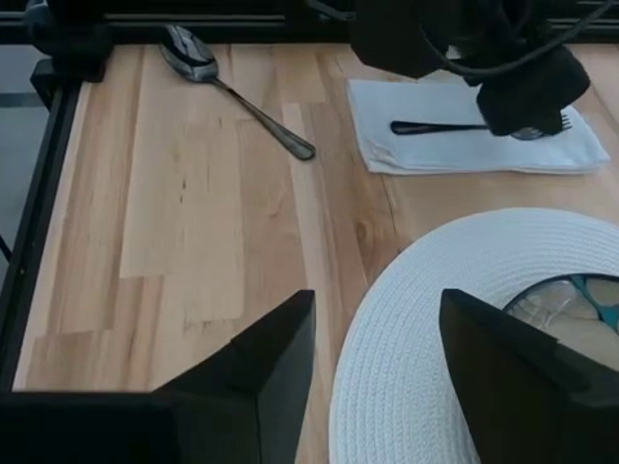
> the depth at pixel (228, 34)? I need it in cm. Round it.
The depth is 45 centimeters.
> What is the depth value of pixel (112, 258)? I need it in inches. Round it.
Its depth is about 12 inches.
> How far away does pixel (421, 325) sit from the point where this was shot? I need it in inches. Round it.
Approximately 11 inches.
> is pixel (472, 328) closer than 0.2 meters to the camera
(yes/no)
yes
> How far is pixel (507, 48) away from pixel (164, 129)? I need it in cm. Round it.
Approximately 29 centimeters.
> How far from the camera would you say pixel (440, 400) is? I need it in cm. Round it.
Maybe 26 centimeters.
